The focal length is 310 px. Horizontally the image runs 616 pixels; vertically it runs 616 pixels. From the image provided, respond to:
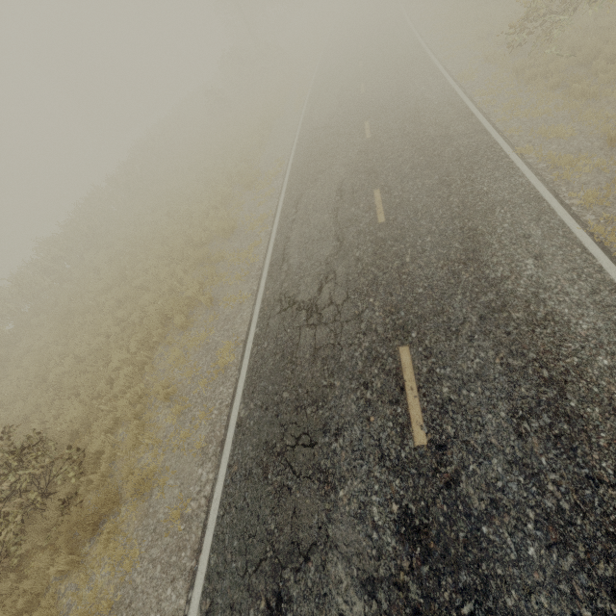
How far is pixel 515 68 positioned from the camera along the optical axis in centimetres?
1130

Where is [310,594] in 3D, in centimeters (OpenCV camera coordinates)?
(3, 378, 406)

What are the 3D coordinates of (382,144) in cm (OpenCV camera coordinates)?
(276, -604, 1140)

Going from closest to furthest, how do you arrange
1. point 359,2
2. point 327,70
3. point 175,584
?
point 175,584 < point 327,70 < point 359,2

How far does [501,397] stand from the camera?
4.63 metres

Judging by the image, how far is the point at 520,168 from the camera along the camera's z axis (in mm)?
7832

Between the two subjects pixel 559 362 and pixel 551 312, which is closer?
pixel 559 362

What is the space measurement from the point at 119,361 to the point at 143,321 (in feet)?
4.72

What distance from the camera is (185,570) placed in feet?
16.6

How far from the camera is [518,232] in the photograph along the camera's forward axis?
21.4 feet

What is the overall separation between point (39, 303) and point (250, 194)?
476 inches

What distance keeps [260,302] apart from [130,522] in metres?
5.45

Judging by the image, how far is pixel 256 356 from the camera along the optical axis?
23.9 feet

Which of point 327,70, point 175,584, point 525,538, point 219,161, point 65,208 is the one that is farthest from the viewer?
point 65,208

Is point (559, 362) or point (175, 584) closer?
point (559, 362)

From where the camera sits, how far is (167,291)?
449 inches

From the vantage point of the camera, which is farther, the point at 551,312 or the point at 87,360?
the point at 87,360

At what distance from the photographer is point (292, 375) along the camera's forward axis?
6.45 metres

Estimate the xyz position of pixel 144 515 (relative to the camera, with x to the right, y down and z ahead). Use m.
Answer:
(-3.18, 4.05, 6.01)

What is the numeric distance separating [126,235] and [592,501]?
1985cm

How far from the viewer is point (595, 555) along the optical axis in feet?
10.9
